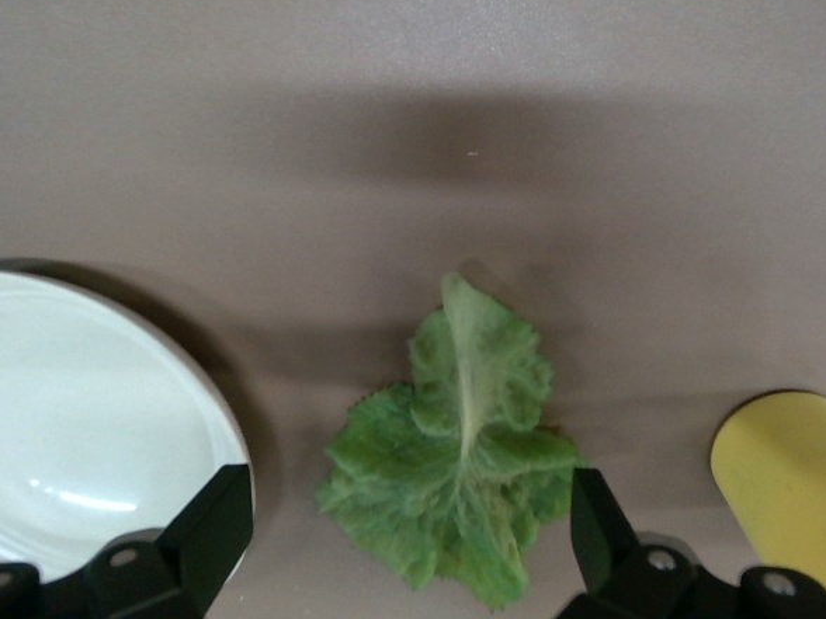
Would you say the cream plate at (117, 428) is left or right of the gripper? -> left
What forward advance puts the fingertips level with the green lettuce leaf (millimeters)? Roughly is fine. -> 74
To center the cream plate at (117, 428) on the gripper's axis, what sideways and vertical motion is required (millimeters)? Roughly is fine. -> 150 left, 21 down
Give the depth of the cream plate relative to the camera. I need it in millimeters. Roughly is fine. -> 259
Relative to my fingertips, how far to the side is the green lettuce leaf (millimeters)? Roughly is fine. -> 9 right
